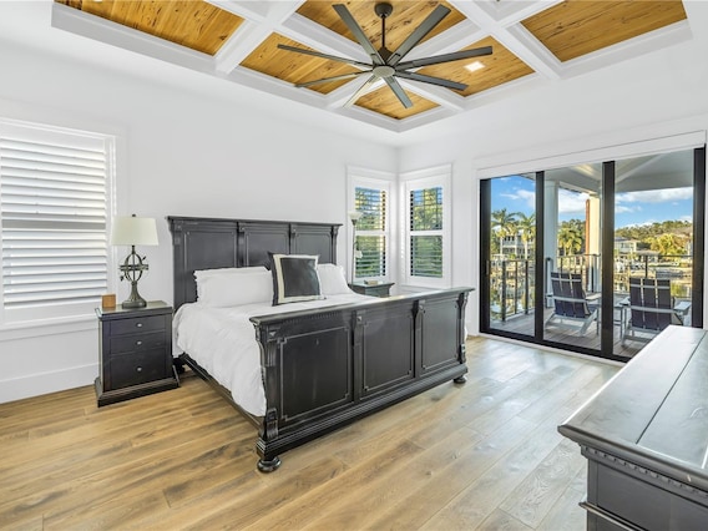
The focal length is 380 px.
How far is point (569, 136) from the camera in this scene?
425cm

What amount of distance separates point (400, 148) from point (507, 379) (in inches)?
160

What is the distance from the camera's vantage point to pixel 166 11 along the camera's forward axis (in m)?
2.98

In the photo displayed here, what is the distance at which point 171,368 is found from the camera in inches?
141

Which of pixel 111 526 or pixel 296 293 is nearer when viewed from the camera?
pixel 111 526

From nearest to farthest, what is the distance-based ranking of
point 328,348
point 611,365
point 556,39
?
point 328,348, point 556,39, point 611,365

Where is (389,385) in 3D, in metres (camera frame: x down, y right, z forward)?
(0.95, 0.29, 2.99)

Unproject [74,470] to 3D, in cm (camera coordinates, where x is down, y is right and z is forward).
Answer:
(121, -165, 233)

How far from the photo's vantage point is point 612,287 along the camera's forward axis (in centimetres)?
405

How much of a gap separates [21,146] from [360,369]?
339cm

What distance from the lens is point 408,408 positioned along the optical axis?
3.05 m

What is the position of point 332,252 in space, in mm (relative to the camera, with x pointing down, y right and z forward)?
(-180, -288, 5215)

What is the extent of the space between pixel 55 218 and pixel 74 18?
1.63 m

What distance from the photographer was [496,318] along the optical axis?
5288 millimetres

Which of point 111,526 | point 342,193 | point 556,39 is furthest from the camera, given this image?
point 342,193

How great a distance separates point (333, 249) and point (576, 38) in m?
3.47

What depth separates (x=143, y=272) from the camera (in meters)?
3.88

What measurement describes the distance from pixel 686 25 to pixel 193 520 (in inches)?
184

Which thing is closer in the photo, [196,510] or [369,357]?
[196,510]

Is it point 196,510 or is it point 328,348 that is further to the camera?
point 328,348

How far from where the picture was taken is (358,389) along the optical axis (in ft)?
9.12

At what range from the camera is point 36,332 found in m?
3.43

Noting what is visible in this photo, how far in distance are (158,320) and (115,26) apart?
2450 mm
